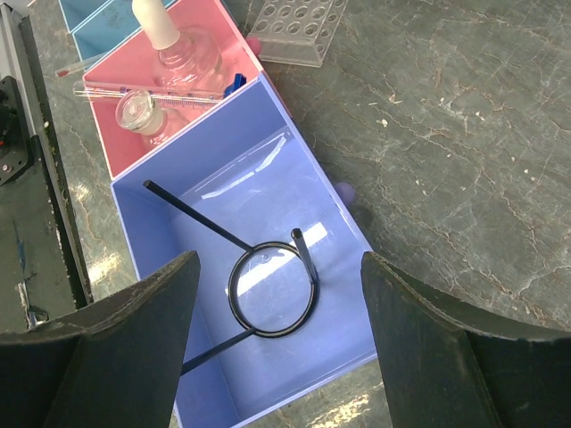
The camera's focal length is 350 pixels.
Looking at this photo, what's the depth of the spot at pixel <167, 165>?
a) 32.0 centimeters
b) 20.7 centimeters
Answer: a
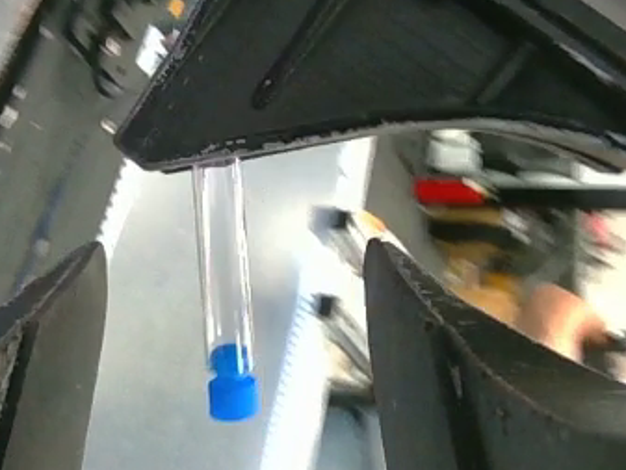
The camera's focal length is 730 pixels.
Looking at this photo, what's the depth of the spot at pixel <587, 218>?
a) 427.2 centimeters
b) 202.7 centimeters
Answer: a
